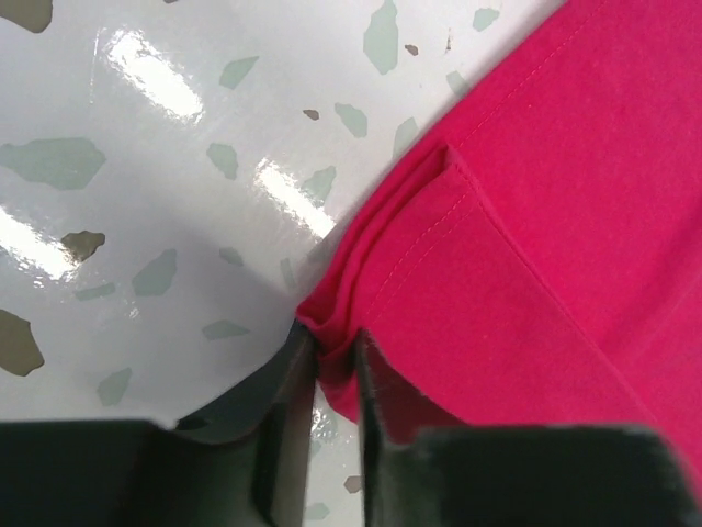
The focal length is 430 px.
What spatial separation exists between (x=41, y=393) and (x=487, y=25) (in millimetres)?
189

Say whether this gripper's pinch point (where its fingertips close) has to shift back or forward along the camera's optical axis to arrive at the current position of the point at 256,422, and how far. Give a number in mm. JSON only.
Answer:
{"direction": "back", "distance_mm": 76}

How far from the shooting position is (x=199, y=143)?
127 mm

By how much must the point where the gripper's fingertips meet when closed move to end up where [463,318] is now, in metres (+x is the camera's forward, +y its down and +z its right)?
(0.024, -0.004, 0.051)

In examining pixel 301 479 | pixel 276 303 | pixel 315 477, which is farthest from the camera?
pixel 315 477

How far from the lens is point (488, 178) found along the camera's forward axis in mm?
164

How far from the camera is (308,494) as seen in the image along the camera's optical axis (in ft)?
0.548

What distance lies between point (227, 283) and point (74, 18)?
8.2 cm

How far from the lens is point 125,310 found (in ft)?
0.422

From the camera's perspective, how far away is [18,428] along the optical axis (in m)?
0.033

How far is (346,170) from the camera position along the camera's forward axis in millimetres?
145

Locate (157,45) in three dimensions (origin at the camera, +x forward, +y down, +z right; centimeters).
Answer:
(11.8, -6.2, -5.6)

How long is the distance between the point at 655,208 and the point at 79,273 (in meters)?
0.237

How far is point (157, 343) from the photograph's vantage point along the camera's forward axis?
0.134m

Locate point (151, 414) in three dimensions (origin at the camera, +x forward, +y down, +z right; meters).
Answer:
(0.138, 0.048, -0.067)

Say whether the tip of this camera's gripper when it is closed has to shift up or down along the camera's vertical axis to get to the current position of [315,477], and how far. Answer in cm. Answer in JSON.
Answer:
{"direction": "down", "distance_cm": 5.8}

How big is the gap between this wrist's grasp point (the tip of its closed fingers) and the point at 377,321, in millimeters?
19

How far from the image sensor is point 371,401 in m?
0.085

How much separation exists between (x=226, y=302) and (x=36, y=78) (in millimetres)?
78

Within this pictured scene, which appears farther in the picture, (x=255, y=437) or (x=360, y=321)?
(x=360, y=321)

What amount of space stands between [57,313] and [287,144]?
0.084 m

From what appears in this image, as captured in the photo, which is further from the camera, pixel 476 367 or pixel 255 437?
pixel 476 367

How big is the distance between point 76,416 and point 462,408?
14.2 cm

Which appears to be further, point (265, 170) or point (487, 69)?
point (487, 69)

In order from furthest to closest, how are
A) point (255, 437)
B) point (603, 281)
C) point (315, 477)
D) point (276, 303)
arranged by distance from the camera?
point (603, 281) > point (315, 477) > point (276, 303) > point (255, 437)

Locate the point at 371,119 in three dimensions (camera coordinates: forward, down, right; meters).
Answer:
(0.144, -0.050, 0.004)

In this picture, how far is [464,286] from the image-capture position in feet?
0.554
